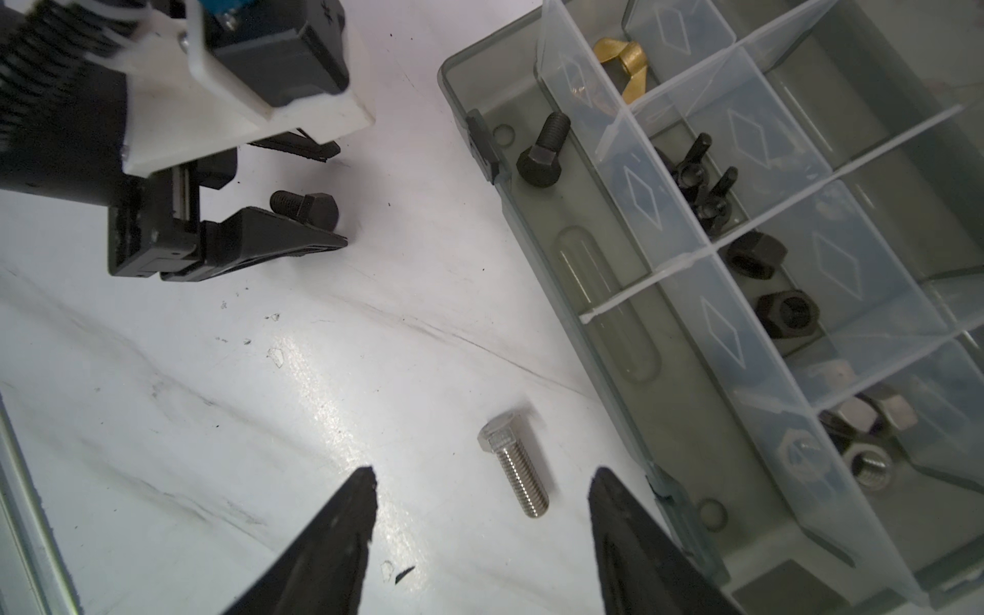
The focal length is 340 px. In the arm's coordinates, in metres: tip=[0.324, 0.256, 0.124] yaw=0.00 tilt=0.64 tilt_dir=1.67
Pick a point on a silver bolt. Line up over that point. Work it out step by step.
Silver bolt: at (514, 469)
Where the gripper would land: (495, 433)
Gap right in the picture ≈ 0.010 m
Gap up in the picture ≈ -0.018 m
Picture right, in the arm's axes = (cos(yaw), sin(yaw)) = (cos(0.00), sin(0.00)) = (1.000, 0.000)
Picture up, in the arm's axes = (-sin(yaw), cos(yaw)) = (0.000, 1.000)
Move = gap right · picture right + gap up · picture up = 0.010 · (1.000, 0.000) + (-0.018) · (0.000, 1.000) = (0.010, -0.018) m
New position = tip + move = (0.324, 0.256) + (0.010, -0.018) = (0.334, 0.238) m
Distance to move = √(0.010² + (-0.018)²) = 0.021 m
Lined up before the move (within 0.02 m)? 0.021 ≥ 0.02, so no
